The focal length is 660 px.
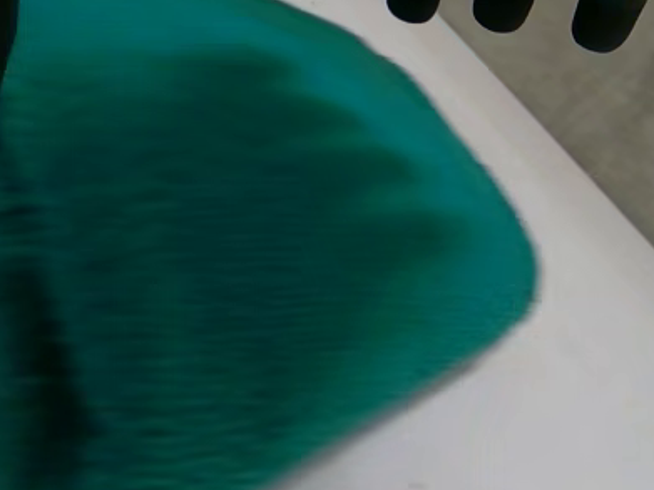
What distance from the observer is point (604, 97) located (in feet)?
2.169

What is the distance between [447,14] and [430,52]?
18.5 centimetres

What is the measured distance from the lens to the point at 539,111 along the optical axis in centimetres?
70.1

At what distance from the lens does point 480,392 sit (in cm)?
25.9

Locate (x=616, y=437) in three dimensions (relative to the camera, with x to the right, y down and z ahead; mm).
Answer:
(132, 88, 305)

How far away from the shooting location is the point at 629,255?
556mm

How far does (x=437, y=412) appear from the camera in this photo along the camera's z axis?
9.14 inches

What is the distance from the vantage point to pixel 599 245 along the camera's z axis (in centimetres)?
51.2

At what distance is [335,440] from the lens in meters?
0.192

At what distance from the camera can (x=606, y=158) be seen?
663 millimetres

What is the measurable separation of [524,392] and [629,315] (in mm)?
199

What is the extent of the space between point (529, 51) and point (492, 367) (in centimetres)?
51.7

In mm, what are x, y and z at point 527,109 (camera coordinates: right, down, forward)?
(211, -143, 708)

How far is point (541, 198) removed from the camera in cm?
49.6

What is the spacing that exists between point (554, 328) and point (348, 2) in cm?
32.0

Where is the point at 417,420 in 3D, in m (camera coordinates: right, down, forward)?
(0.030, 0.059, 0.223)
